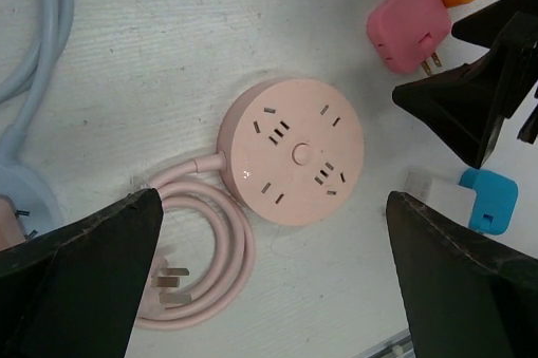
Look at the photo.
[request] A hand reaching in from which edge of the photo is more likely to knock the pink plug at (408, 25), right or left?
A. right
B. left
[reply] A. right
[request] If the peach adapter at (289, 157) slides left in the image, does the sideways gap between it and the pink plug at (408, 25) get smaller?
A. no
B. yes
[reply] A. no
